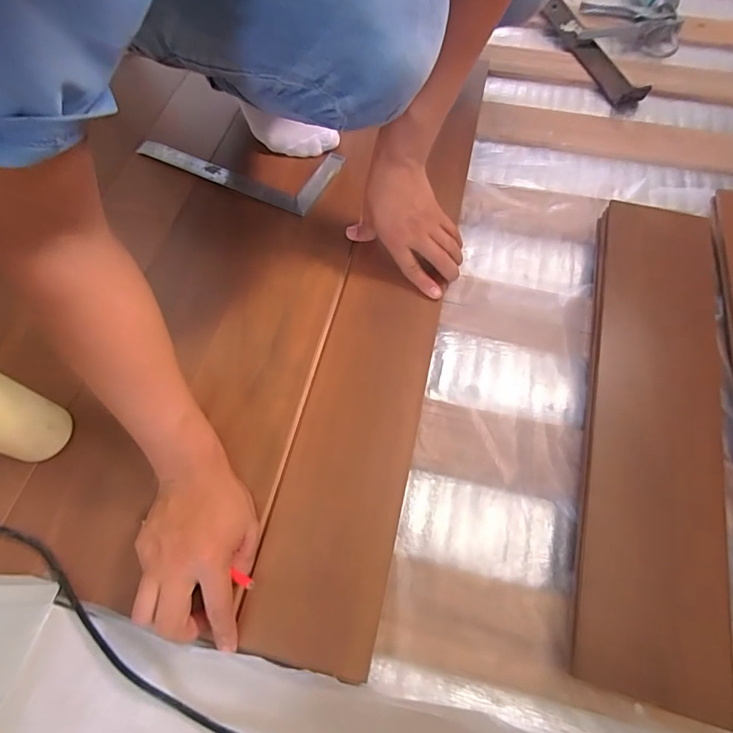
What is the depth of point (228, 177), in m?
0.626
